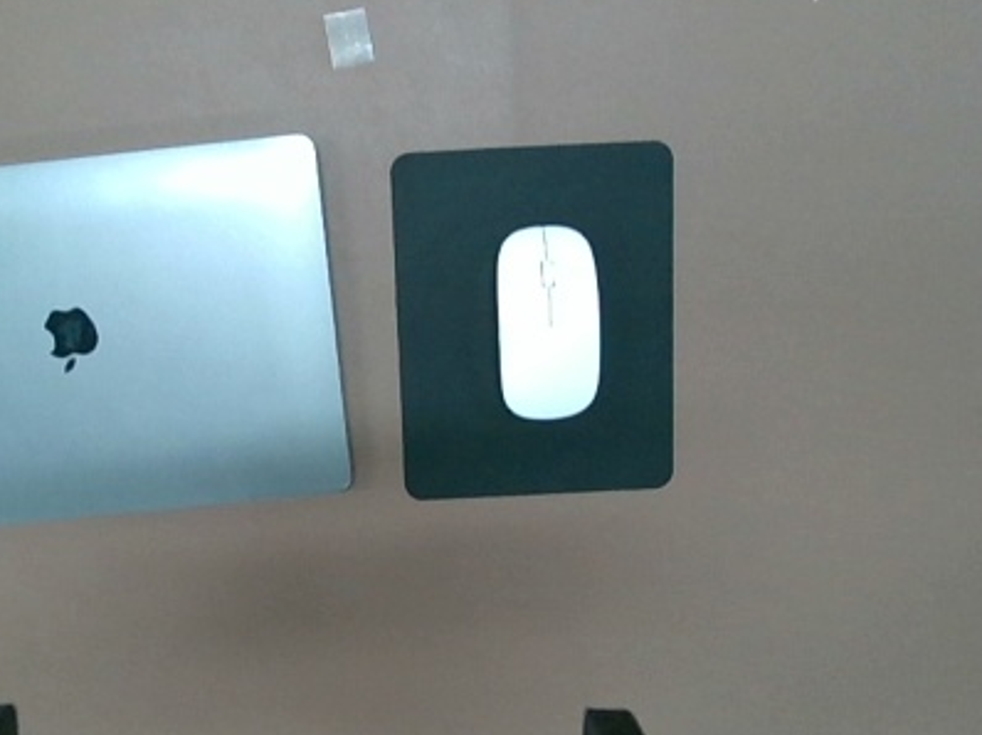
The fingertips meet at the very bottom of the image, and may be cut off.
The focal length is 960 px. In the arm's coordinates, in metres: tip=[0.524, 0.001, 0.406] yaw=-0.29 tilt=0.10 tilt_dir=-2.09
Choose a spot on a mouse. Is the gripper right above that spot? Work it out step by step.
Mouse: pixel (548, 299)
Going straight down, the gripper lands at: (361, 350)
Offset right in the image ~ 0.111 m
Offset up in the image ~ 0.028 m
Image right, in the arm's axes = (cos(yaw), sin(yaw)) = (cos(-0.29), sin(-0.29)) = (0.958, -0.286)
Image up, in the arm's axes = (-sin(yaw), cos(yaw)) = (0.286, 0.958)
Move = offset right * image right + offset up * image up = 0.111 * (0.958, -0.286) + 0.028 * (0.286, 0.958) = (0.114, -0.005) m
New position = tip + move = (0.524, 0.001) + (0.114, -0.005) = (0.638, -0.004) m
Length of the move = sqrt(0.114**2 + (-0.005)**2) = 0.114 m
Lined up (within 0.02 m)? 0.114 >= 0.02, so no
